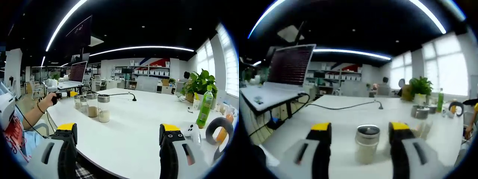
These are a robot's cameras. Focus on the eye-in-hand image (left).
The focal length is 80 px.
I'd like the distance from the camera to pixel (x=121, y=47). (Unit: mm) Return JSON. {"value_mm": 3985}
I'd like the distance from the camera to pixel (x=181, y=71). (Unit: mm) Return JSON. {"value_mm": 3898}
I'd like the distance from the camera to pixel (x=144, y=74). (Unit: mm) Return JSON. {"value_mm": 5121}
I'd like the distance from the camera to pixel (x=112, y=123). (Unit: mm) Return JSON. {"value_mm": 333}
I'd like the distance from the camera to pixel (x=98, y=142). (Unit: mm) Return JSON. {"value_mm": 207}
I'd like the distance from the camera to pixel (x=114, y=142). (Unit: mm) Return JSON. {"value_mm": 215}
